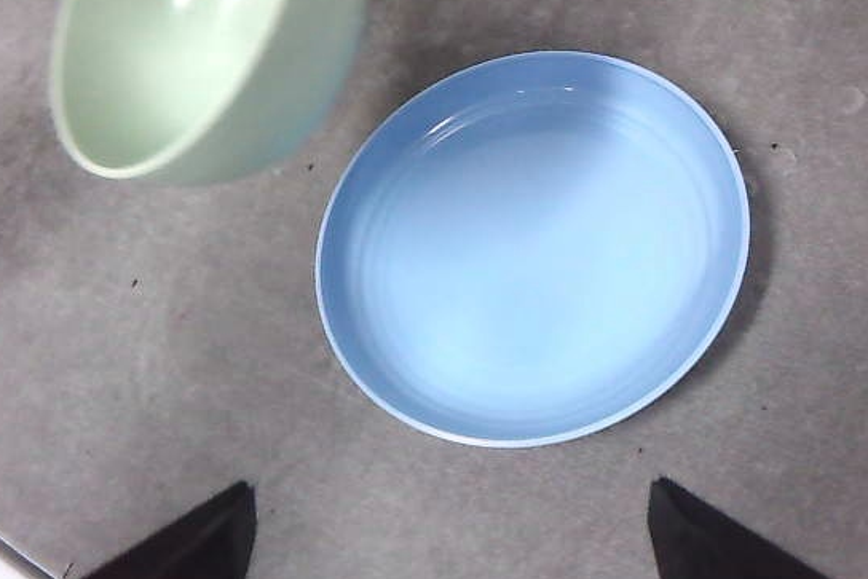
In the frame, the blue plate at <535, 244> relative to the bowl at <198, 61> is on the right.
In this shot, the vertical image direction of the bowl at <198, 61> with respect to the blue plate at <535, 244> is up.
